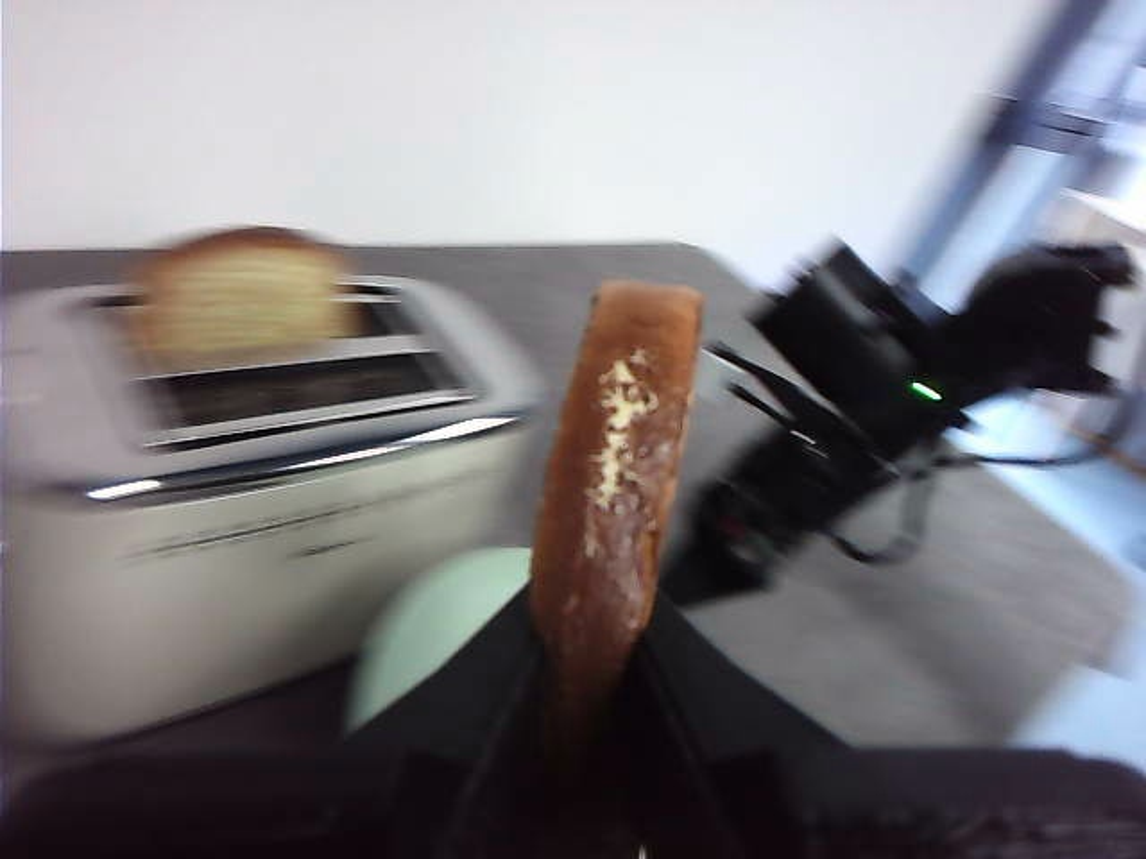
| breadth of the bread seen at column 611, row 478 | 1.5 centimetres |
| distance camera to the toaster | 34.5 centimetres |
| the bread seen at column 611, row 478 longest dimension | 6.1 centimetres |
